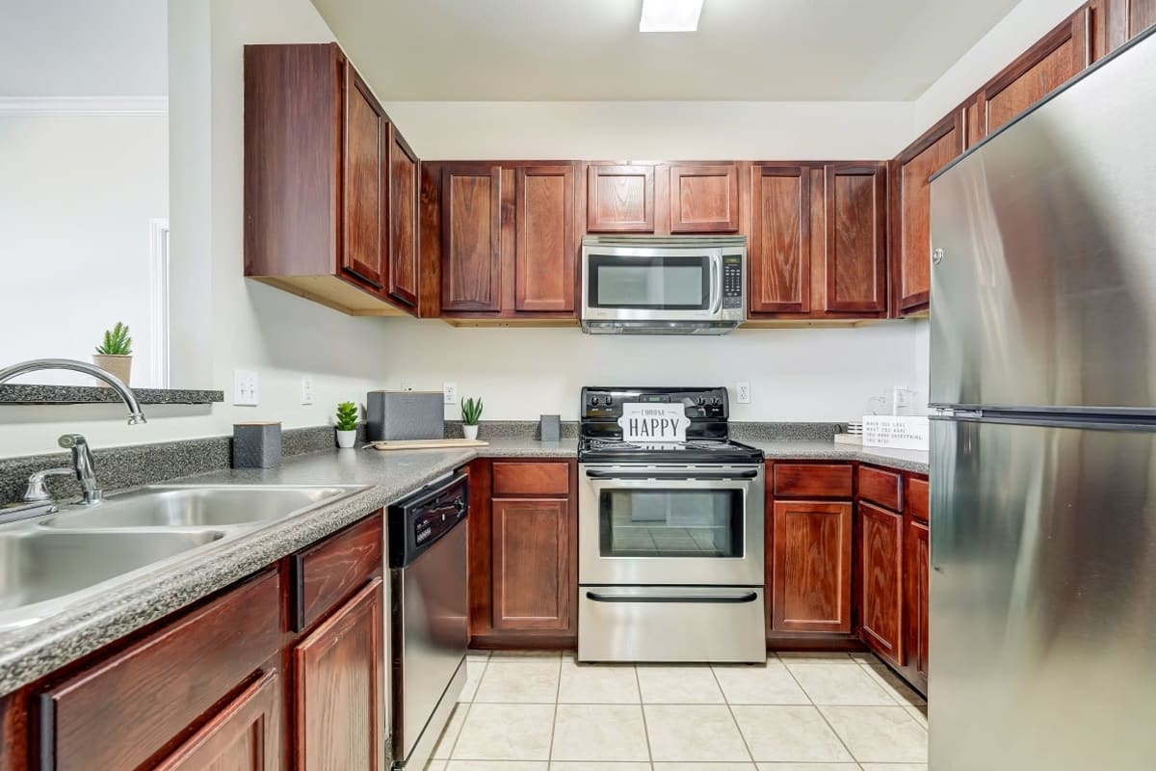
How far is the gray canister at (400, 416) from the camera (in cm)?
243.8
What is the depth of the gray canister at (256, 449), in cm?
155.0
